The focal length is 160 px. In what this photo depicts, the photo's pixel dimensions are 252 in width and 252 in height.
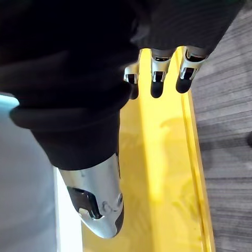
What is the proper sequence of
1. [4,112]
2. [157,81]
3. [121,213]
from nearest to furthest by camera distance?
[121,213]
[157,81]
[4,112]

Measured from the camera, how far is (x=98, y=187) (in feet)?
0.225

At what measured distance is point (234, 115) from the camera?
0.545 m

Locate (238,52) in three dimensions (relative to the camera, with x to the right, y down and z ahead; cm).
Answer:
(40.1, -26.2, 56.4)

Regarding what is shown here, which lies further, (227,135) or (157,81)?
(227,135)

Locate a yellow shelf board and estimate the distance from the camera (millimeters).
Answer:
(163, 173), 453 millimeters

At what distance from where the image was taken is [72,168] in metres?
0.063

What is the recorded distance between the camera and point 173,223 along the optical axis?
42.3cm

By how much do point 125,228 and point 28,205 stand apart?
1.828ft

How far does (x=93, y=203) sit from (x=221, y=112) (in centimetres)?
62.4

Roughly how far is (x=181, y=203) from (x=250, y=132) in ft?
1.107

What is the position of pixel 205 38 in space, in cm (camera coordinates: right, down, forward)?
(3.2, -3.5, 6.4)

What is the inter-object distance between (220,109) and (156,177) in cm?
35.3

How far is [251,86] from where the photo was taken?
1.733ft

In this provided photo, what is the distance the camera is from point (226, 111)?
22.18 inches

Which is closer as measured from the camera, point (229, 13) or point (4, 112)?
point (229, 13)

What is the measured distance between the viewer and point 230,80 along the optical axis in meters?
0.566

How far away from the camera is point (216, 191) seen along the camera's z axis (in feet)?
1.794
